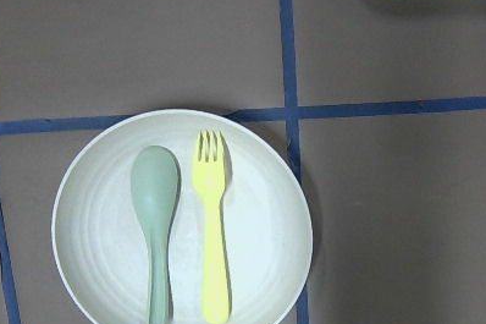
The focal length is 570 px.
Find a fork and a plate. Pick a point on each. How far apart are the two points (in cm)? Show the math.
Fork: pixel (215, 239), depth ≈ 45.2 cm
Plate: pixel (268, 236), depth ≈ 46.2 cm
Difference across the image ≈ 4.1 cm
Depth difference = 46.2 − 45.2 = 1.0 cm
Total distance = √(difference across the image² + depth difference²) = √(4.1² + 1.0²) = 4.2 cm
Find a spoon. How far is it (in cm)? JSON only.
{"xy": [156, 236], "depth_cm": 45.4}
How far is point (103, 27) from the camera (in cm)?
42.7
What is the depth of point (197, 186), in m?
0.44
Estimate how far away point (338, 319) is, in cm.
48.3
